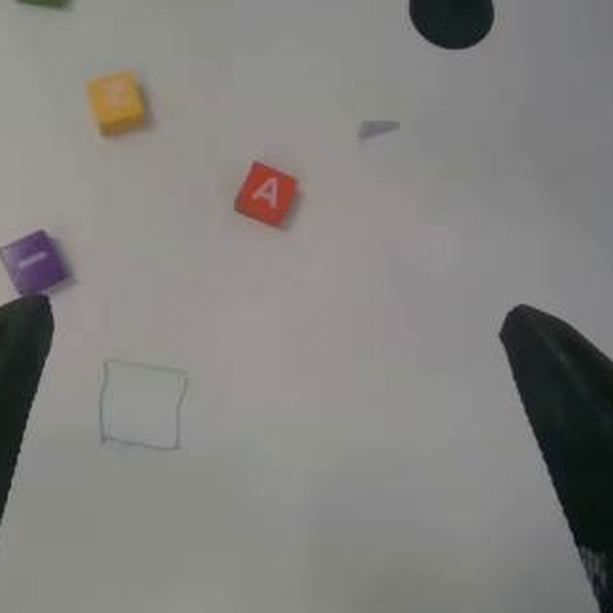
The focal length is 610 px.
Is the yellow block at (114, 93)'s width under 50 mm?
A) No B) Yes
B
